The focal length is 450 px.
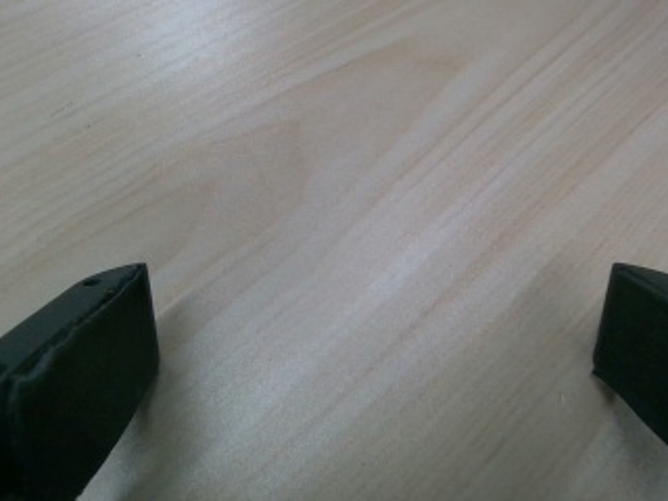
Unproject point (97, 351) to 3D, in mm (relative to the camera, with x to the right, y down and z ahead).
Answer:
(-34, 15, 65)

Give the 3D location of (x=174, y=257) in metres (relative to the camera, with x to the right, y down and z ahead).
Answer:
(-0.038, 0.002, 0.109)

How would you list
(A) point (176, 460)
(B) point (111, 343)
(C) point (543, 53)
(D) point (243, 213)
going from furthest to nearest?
(C) point (543, 53) > (D) point (243, 213) > (A) point (176, 460) > (B) point (111, 343)

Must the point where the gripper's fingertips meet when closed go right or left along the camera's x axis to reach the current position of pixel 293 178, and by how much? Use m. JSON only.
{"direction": "left", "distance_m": 0.019}

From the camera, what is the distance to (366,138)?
0.413ft

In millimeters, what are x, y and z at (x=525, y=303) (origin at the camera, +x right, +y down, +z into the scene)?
(44, 12, 105)

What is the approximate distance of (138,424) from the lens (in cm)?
9.2

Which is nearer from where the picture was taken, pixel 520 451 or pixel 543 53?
pixel 520 451

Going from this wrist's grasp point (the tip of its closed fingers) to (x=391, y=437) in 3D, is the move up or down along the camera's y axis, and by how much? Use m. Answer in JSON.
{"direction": "down", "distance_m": 0.030}

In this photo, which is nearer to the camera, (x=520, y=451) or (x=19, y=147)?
(x=520, y=451)

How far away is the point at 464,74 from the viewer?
0.138 meters

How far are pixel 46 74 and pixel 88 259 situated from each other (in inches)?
2.70

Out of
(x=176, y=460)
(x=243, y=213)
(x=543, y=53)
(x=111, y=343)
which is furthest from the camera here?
(x=543, y=53)

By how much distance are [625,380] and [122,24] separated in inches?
6.64

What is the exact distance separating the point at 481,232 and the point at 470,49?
0.218ft

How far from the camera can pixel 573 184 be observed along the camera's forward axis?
12.0 cm

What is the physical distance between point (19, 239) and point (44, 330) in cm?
6.5

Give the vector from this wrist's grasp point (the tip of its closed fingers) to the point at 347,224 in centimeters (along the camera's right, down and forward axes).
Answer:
(-0.5, -1.4, 0.0)

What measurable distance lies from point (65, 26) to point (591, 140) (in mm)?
166

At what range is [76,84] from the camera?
0.134 metres

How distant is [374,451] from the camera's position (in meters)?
0.090

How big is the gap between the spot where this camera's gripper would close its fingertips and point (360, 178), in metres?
0.027

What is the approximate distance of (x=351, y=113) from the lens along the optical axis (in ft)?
0.427

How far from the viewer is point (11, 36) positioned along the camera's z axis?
143mm

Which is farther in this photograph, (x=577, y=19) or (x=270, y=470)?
(x=577, y=19)

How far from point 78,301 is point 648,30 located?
181 millimetres

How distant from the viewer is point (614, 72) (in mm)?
139
